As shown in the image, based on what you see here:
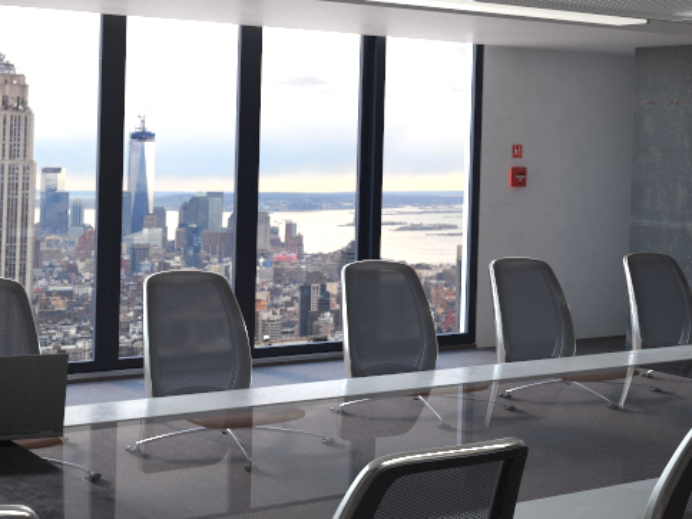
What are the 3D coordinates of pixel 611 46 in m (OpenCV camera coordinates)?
(2.15, -1.74, 10.50)

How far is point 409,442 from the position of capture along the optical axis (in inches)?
167

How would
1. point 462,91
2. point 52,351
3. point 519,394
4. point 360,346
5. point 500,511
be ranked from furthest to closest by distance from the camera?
point 462,91 > point 52,351 > point 360,346 > point 519,394 > point 500,511

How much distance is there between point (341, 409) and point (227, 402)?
42 centimetres

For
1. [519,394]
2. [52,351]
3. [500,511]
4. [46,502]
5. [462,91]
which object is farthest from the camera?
[462,91]

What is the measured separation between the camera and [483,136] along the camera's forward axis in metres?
10.8

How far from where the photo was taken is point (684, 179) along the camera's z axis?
33.6 feet

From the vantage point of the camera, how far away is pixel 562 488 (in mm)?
3771

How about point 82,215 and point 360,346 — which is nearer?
point 360,346

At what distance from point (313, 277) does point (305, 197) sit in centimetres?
63

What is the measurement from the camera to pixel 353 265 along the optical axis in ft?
19.3

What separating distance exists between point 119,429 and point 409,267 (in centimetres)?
216

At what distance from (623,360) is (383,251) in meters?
4.43

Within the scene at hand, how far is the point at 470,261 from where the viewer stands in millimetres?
10856

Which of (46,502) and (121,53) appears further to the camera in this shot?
(121,53)

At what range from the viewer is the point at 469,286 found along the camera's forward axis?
10.9 metres

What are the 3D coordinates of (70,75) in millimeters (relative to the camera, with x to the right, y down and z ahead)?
(-1892, -1265, 8570)

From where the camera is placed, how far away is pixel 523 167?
36.3ft

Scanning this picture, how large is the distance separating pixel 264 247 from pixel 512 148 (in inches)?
102

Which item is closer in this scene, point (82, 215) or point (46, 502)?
point (46, 502)

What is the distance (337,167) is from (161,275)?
4.95 metres

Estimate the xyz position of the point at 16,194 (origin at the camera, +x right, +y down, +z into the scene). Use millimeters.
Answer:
(-2220, -434, 8412)

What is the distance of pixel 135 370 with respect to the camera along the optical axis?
9.04m
